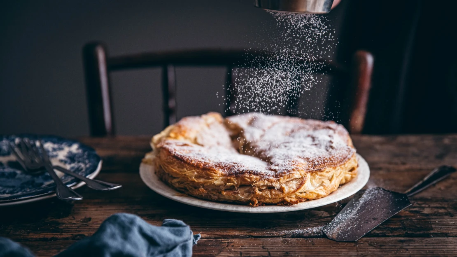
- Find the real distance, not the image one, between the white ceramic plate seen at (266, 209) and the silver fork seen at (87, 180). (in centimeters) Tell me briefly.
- Around 20.8 cm, point to point.
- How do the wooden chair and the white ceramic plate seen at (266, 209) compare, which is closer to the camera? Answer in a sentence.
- The white ceramic plate sits closer.
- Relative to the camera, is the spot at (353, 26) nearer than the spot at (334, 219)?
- no
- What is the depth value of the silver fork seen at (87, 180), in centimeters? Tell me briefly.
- About 62.3 cm.
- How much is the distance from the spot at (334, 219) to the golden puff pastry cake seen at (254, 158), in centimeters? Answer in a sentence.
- That's roughly 12.7 cm.
